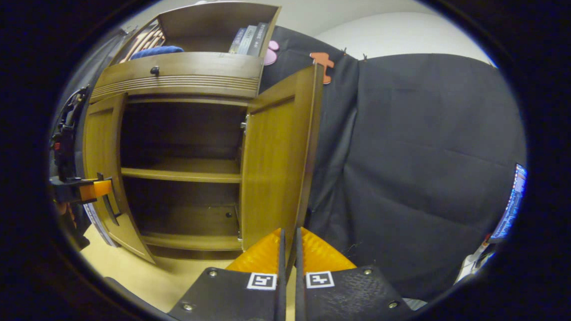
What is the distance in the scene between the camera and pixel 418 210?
533 mm

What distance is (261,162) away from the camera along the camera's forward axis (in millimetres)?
251

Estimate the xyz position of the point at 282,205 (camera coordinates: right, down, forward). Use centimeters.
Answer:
(-0.3, 5.7, 17.0)

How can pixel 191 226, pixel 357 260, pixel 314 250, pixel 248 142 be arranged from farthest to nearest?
pixel 357 260, pixel 191 226, pixel 248 142, pixel 314 250

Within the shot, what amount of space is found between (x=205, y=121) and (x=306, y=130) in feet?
2.02

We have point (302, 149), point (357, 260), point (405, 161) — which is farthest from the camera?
point (357, 260)

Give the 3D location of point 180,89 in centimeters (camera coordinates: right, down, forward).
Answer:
(-24.9, -19.4, 28.1)

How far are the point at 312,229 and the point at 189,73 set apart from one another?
1.25 m

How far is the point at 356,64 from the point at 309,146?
4.054 feet

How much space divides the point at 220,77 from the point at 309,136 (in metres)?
0.33

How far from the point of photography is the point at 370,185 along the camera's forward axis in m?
0.82

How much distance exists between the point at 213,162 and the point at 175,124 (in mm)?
280

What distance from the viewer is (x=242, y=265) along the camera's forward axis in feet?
0.26

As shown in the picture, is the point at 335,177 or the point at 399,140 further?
the point at 335,177

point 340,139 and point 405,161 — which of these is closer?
point 405,161

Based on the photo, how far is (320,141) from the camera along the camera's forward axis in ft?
3.04

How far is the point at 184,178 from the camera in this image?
340 millimetres

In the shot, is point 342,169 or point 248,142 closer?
point 248,142

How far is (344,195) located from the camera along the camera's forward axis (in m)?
1.03

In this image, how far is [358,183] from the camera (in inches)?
35.24

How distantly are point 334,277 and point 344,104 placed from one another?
104.3 centimetres

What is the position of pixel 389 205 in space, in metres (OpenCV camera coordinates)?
(0.557, 0.274, 0.687)

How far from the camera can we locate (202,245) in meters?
0.43
